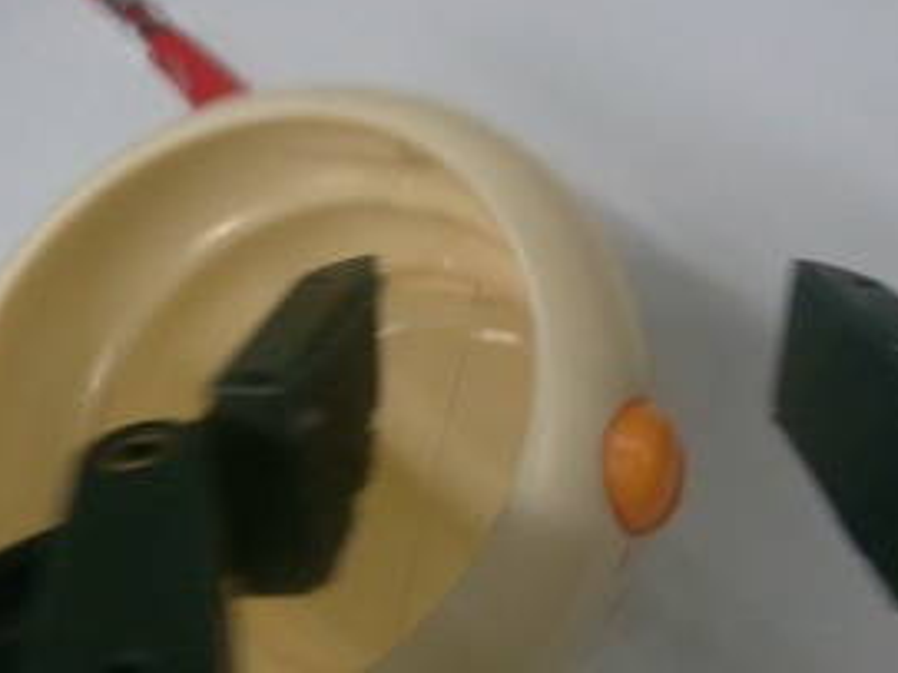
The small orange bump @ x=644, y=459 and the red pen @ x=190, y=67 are 0.214 meters apart.
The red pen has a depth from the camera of 0.237 meters.
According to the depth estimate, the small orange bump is 0.084 meters from the camera.
